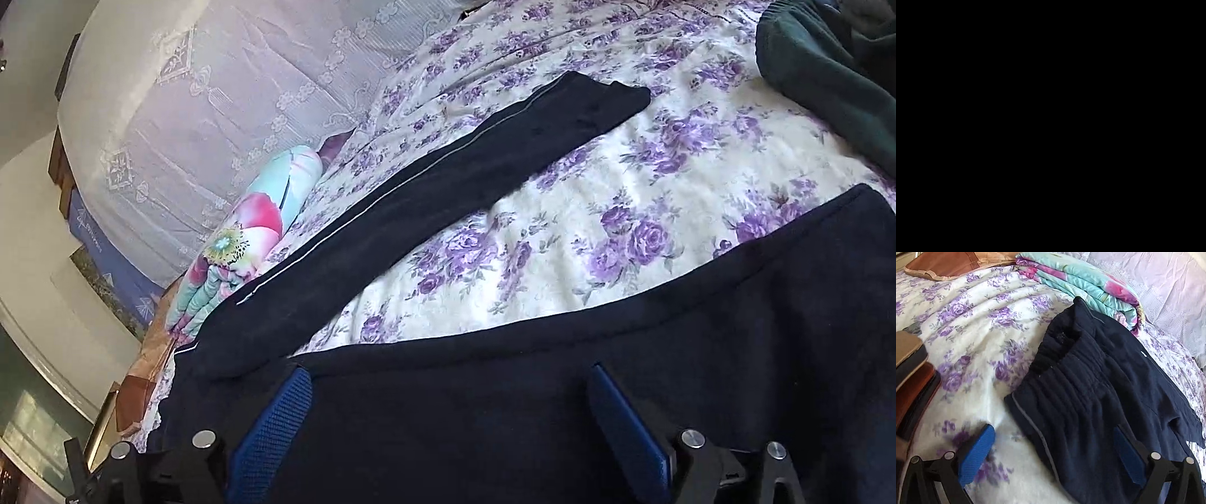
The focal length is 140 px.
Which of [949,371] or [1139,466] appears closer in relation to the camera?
[1139,466]

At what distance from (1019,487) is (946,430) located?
0.211 ft

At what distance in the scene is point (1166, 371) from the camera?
41.7 cm

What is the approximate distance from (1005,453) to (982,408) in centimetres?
3.8

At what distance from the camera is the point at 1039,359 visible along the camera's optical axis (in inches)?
5.76

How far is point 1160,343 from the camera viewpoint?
1.717ft

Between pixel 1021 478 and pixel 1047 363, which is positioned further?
pixel 1047 363

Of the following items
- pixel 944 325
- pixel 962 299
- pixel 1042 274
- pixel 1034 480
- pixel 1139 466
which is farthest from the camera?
pixel 1042 274

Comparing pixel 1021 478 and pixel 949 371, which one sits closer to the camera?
pixel 1021 478

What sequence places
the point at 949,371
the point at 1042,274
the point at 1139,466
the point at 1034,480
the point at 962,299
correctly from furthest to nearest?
the point at 1042,274
the point at 962,299
the point at 949,371
the point at 1034,480
the point at 1139,466

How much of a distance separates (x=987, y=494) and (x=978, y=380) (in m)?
0.088

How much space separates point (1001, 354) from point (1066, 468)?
0.118 meters

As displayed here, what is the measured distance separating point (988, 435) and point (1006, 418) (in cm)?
2.2

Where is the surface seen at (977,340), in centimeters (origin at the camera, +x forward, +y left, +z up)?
(13.3, 7.8, 4.0)

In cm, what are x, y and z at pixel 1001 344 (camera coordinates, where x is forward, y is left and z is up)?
(14.1, 5.3, 3.6)

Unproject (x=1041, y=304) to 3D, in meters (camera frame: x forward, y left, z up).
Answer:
(0.237, 0.018, 0.137)

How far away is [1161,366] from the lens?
0.408 meters

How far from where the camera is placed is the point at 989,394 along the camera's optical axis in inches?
4.18

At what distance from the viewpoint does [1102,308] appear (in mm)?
321

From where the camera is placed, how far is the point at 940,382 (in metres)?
0.096

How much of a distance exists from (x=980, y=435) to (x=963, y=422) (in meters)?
0.021

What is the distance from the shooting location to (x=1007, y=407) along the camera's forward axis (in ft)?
0.352

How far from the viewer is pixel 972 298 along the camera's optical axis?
0.176 meters
